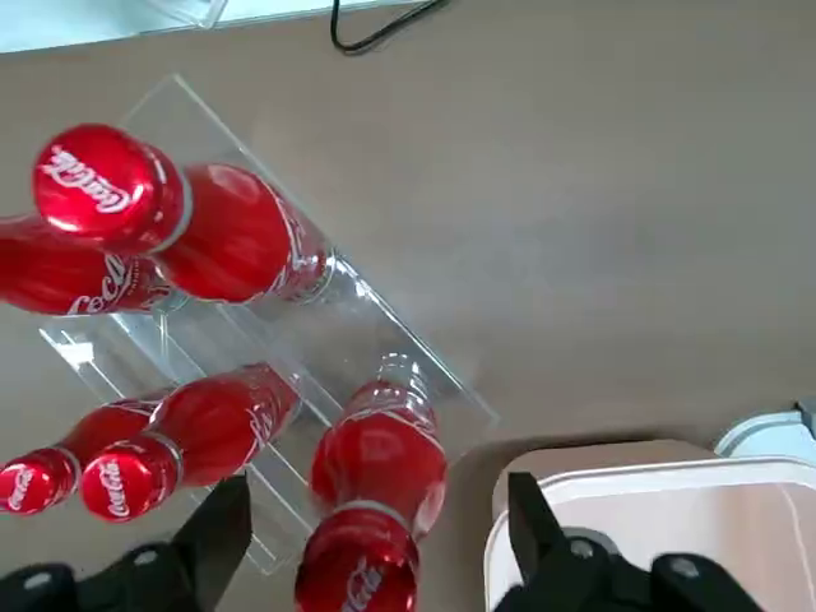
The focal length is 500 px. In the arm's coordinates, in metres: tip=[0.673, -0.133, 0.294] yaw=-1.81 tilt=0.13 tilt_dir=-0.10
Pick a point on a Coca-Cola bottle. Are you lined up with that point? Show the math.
Coca-Cola bottle: pixel (370, 510)
Spot straight below the gripper: (382, 481)
Error right in the picture: about 0.000 m
Error up in the picture: about 0.005 m (measured parallel to the ground, though from here the point appears below the landing spot)
Picture right, in the arm's axes = (cos(yaw), sin(yaw)) = (cos(-1.81), sin(-1.81)) = (-0.237, -0.972)
Picture up, in the arm's axes = (-sin(yaw), cos(yaw)) = (0.972, -0.237)
Move = error right * picture right + error up * picture up = 0.000 * (-0.237, -0.972) + 0.005 * (0.972, -0.237) = (0.005, -0.001) m
Goal = tip + move = (0.673, -0.133) + (0.005, -0.001) = (0.678, -0.134) m
Distance to move = sqrt(0.005^2 + (-0.001)^2) = 0.005 m
Lined up (within 0.02 m)? 0.005 < 0.02, so yes
